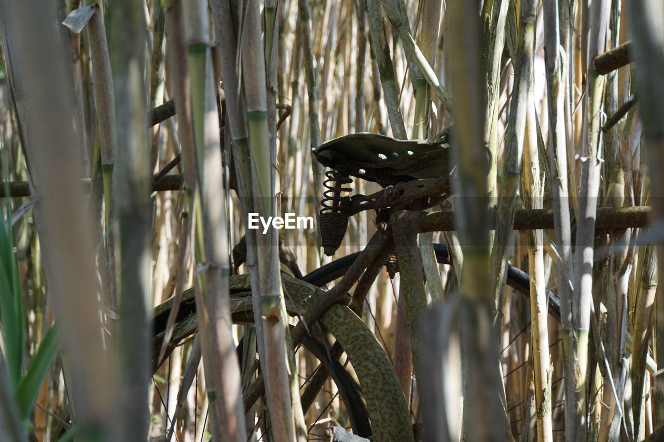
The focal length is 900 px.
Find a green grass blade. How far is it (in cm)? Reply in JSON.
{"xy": [37, 371], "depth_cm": 95.4}
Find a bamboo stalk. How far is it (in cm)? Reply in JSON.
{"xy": [642, 337], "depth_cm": 148.2}
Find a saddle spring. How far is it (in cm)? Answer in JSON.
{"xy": [334, 210], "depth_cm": 155.0}
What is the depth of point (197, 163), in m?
0.941
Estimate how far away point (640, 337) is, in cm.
148.2
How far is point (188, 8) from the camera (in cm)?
93.0
